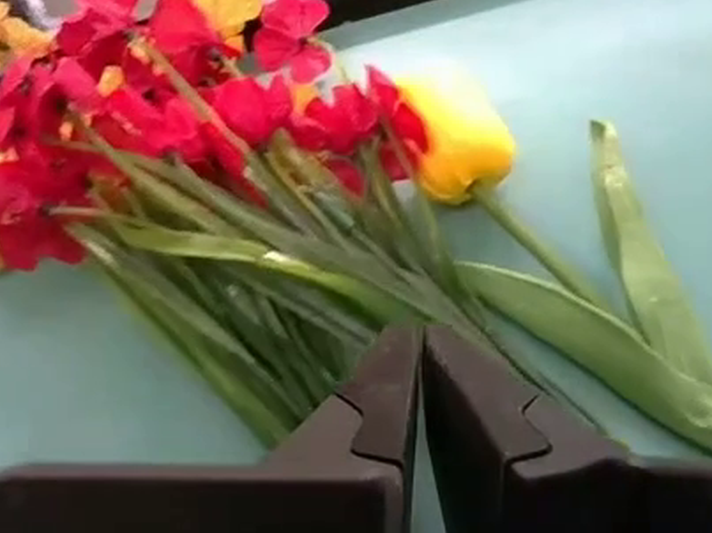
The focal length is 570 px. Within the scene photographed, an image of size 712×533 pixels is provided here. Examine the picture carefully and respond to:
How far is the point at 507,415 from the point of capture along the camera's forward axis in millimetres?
68

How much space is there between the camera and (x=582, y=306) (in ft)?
0.49

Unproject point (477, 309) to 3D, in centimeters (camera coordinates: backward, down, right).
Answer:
(-16.0, 1.2, 3.4)

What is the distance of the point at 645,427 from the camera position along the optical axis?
0.14 metres

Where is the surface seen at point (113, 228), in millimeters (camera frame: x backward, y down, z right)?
(-156, -10, -65)

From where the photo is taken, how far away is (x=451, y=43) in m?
0.24

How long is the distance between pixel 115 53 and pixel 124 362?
8.7cm

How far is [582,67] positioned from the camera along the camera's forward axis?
0.734 feet

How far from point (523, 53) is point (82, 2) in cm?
16.3

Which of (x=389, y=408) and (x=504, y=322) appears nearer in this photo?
(x=389, y=408)

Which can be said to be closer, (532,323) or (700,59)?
(532,323)

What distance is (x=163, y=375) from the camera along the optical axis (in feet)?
0.53

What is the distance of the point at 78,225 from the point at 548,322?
13.1 cm

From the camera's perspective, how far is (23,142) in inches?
5.91

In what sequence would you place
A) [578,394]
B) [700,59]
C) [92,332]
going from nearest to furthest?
1. [578,394]
2. [92,332]
3. [700,59]

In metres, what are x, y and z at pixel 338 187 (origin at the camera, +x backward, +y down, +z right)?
(-0.167, -0.023, -0.005)

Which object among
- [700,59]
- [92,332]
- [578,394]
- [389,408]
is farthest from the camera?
[700,59]

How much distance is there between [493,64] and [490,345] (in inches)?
5.08

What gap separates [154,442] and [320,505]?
13.1 centimetres

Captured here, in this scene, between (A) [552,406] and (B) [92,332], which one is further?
(B) [92,332]

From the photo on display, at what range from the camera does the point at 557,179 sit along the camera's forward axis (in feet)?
0.63

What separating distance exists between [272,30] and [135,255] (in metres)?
0.08

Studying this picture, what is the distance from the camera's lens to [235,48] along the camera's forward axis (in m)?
0.17
